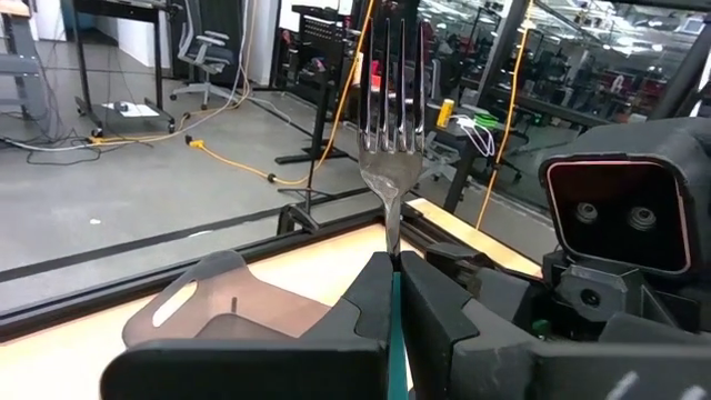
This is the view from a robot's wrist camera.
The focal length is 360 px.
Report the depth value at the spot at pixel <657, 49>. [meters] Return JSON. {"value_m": 3.159}
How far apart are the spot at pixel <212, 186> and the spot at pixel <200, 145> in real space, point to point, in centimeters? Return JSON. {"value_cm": 63.6}
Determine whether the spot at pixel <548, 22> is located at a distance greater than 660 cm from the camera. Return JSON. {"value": false}
